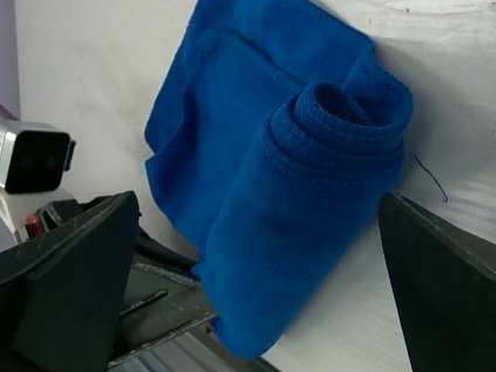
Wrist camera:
Sideways distance, fingertips to the blue terry towel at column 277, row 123? No need to be exact. Say it as you would aloud. Answer: Seven millimetres right.
What is the forward (approach-axis) distance from the jaw tips to the blue terry towel? No need to be exact. Say it as you would aloud. Answer: Twenty-six millimetres.
